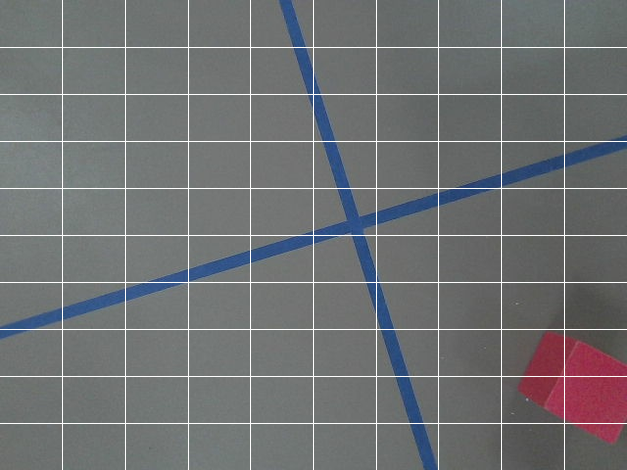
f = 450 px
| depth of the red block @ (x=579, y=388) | 30cm |
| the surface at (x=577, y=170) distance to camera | 36cm |
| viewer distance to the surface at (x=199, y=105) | 38cm |
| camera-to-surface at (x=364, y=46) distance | 38cm |
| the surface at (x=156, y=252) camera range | 38cm |
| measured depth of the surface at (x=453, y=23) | 37cm |
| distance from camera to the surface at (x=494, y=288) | 35cm |
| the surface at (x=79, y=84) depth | 39cm |
